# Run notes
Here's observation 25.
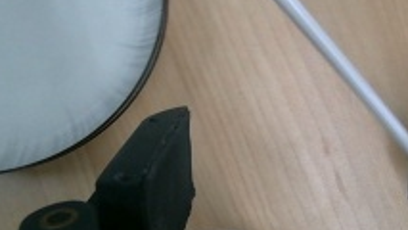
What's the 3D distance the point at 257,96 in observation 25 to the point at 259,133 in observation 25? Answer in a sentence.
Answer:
The distance of the point at 257,96 in observation 25 from the point at 259,133 in observation 25 is about 2.2 cm.
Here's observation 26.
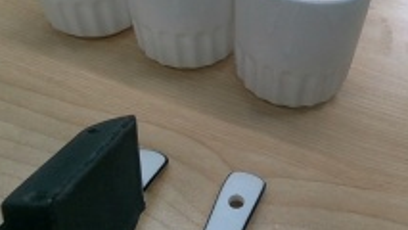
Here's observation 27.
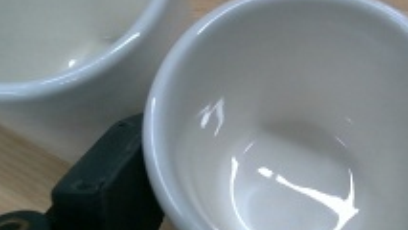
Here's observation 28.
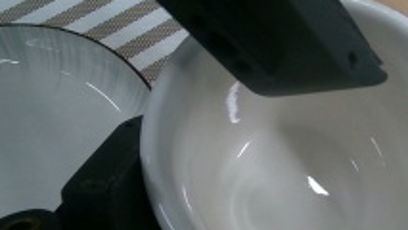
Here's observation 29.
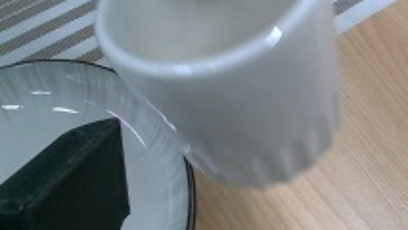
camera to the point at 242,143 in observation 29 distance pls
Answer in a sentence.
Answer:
The distance between the lens and the point at 242,143 in observation 29 is 10.9 cm.
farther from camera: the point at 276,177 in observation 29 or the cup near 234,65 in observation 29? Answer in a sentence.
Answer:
Of the point at 276,177 in observation 29 and the cup near 234,65 in observation 29, the more remote from the camera is the point at 276,177 in observation 29.
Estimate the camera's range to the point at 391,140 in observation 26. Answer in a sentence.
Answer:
Measured from the camera, the point at 391,140 in observation 26 is 19.9 cm away.
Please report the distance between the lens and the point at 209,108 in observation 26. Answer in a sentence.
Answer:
The camera depth at the point at 209,108 in observation 26 is 21.9 cm.
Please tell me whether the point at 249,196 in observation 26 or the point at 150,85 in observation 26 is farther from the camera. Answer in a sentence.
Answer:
Comparing how far the point at 249,196 in observation 26 and the point at 150,85 in observation 26 are from the camera, the farther is the point at 150,85 in observation 26.
